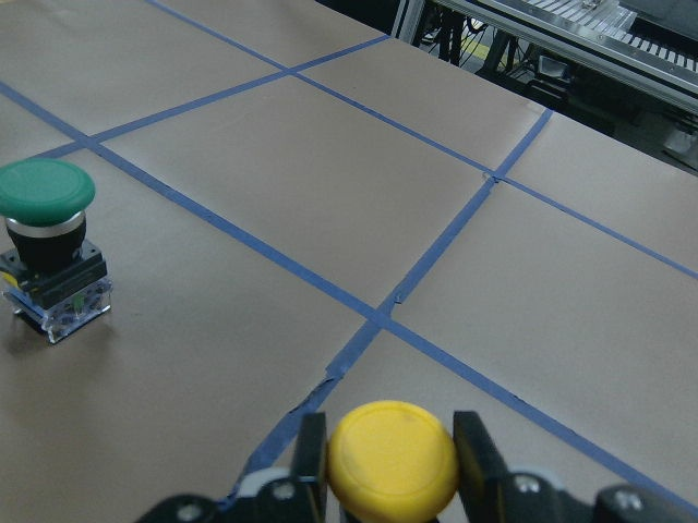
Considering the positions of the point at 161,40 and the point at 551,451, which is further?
the point at 161,40

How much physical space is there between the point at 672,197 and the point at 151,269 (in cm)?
51.3

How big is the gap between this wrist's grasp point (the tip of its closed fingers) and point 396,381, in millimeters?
105

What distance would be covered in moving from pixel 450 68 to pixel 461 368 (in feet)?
1.583

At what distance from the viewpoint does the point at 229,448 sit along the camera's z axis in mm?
217

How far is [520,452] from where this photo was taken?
0.824 feet

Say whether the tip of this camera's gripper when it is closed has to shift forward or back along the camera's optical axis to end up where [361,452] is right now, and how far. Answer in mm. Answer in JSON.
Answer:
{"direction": "back", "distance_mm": 22}

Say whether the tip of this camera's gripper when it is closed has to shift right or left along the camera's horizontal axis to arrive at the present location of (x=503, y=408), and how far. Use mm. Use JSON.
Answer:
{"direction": "right", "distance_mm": 69}

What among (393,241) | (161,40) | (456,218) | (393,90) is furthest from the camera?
(393,90)

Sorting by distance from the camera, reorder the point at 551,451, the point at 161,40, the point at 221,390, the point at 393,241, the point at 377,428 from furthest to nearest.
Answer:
the point at 161,40
the point at 393,241
the point at 551,451
the point at 221,390
the point at 377,428

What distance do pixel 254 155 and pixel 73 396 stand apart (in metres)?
0.227

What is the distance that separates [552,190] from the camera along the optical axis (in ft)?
1.537

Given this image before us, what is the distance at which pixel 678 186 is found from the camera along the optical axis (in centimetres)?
55.1

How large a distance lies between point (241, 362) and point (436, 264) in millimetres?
156

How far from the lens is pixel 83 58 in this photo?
0.434m

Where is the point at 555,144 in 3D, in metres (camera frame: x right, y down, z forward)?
(0.222, -0.129, 0.548)

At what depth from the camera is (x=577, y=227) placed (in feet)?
1.411

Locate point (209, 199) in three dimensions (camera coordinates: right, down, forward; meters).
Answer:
(-0.093, -0.042, 0.336)

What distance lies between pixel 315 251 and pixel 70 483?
0.182 meters

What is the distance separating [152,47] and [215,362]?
14.43 inches

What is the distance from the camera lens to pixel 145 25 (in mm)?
514

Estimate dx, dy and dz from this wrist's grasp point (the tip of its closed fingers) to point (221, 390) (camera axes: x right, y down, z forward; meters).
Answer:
(-0.072, 0.002, 0.076)

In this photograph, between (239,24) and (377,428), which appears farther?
(239,24)

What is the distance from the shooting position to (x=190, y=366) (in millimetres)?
241

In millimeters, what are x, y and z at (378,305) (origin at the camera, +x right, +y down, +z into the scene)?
(17, 25, 303)

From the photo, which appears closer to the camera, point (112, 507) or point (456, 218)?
point (112, 507)

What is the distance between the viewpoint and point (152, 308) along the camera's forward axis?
260mm
